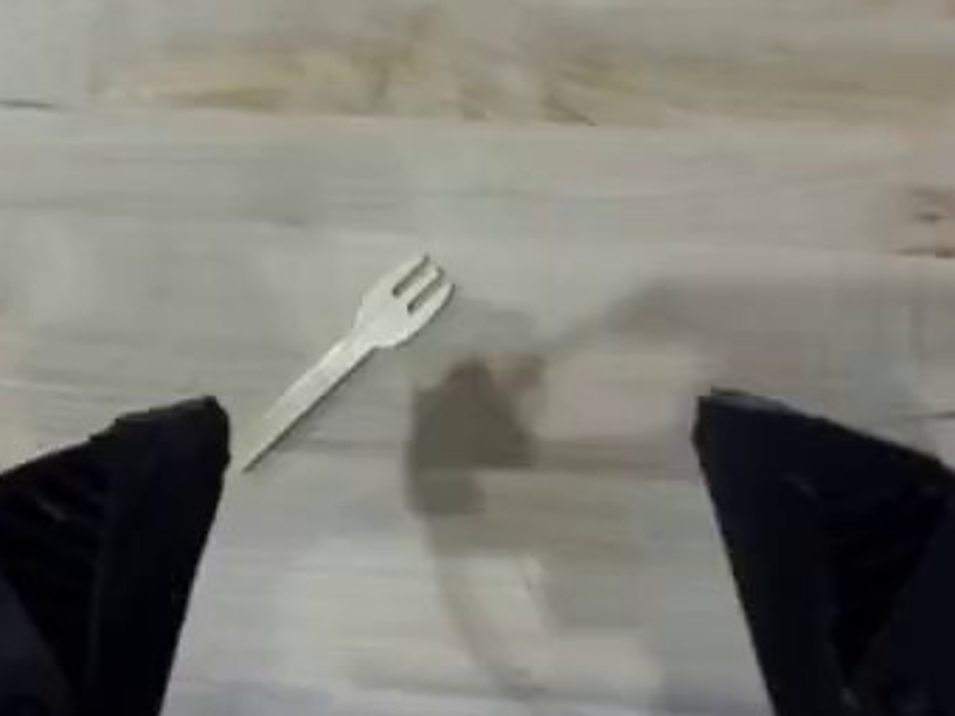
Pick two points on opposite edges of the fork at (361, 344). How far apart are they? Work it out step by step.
Real span ≈ 11.2 cm
Edges: (239, 466), (438, 268)
Span in the image = √((438 − 239)² + (466 − 268)²) = 281 px
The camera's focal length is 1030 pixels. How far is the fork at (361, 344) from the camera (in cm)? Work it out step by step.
Depth = focal length × real span / span in the image = 1030 × 11.2 / 281 = 41.1 cm
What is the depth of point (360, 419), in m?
0.407
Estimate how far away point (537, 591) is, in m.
0.398
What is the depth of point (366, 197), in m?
0.410
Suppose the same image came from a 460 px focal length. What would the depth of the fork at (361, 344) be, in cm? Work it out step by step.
Depth = focal length × real span / span in the image = 460 × 11.2 / 281 = 18.3 cm
